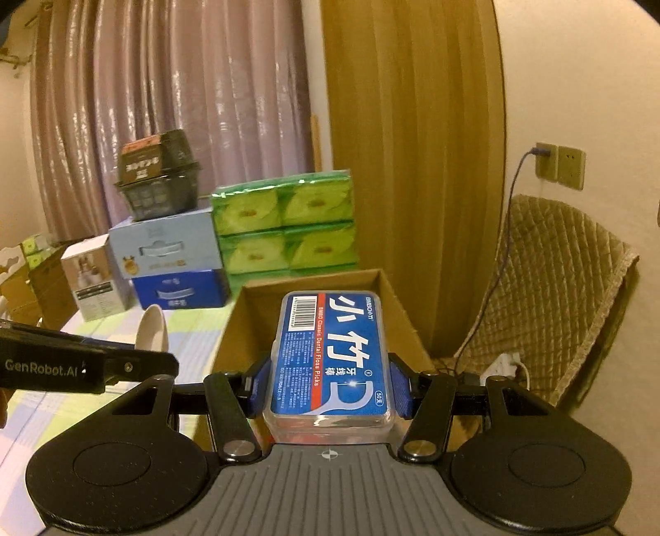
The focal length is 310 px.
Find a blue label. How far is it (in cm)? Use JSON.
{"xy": [328, 371], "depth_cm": 11.2}
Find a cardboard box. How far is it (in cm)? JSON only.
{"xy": [180, 243], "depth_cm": 57.5}
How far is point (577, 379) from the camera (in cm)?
50.5
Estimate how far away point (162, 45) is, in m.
1.066
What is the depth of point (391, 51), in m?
0.581
